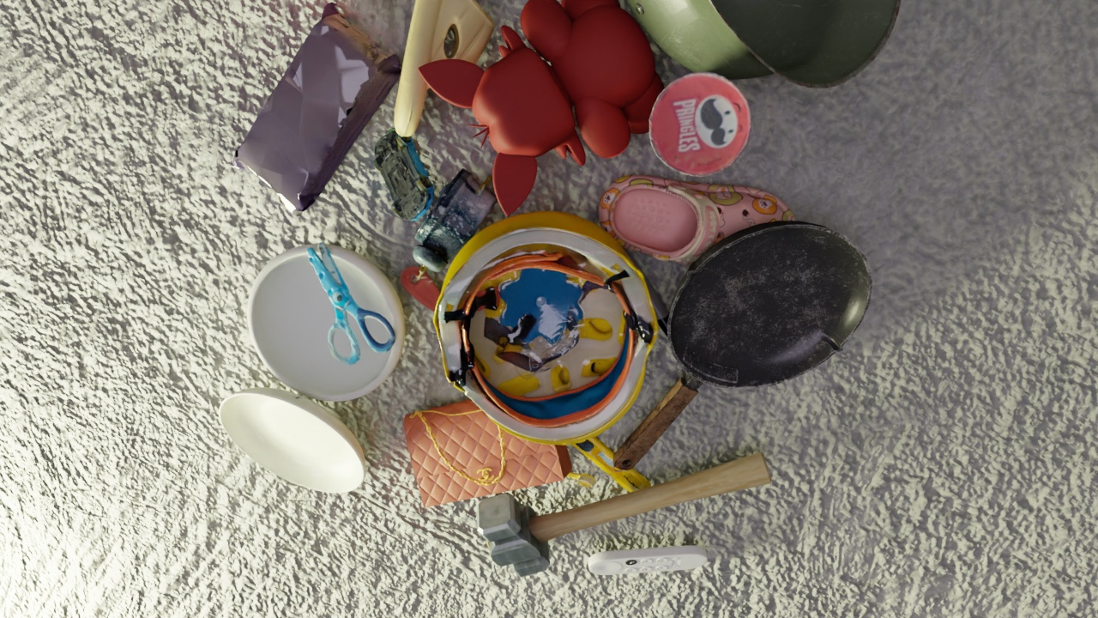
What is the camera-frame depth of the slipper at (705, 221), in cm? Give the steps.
Edge pixels: (601, 198), (793, 219)
Real size across the line of sight ≈ 19.1 cm
Size in pixels = √((793 - 601)² + (219 - 198)²) = 193 px
Focal length ≈ 790 px
Depth = focal length · real size / size in pixels = 790 · 19.1 / 193 = 78.2 cm
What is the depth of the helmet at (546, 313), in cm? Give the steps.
Edge pixels: (550, 211), (550, 444)
Real size across the line of sight ≈ 23.6 cm
Size in pixels = 444 - 211 = 233 px
Depth = focal length · real size / size in pixels = 790 · 23.6 / 233 = 80.0 cm
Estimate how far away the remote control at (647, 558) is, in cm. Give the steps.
Edge pixels: (586, 564), (708, 556)
Real size across the line of sight ≈ 14.1 cm
Size in pixels = √((708 - 586)² + (564 - 556)²) = 122 px
Depth = focal length · real size / size in pixels = 790 · 14.1 / 122 = 91.3 cm
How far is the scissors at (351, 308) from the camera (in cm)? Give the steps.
Edge pixels: (320, 243), (356, 363)
Real size across the line of sight ≈ 13.1 cm
Size in pixels = √((356 - 320)² + (363 - 243)²) = 125 px
Depth = focal length · real size / size in pixels = 790 · 13.1 / 125 = 82.8 cm
